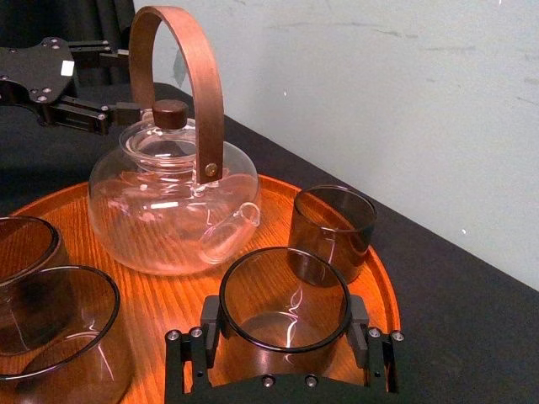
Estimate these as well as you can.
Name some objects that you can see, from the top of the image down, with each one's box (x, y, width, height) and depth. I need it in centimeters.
glass teapot: [88, 7, 172, 268]; 23.5 cm
round wooden tray: [13, 176, 387, 228]; 24.1 cm

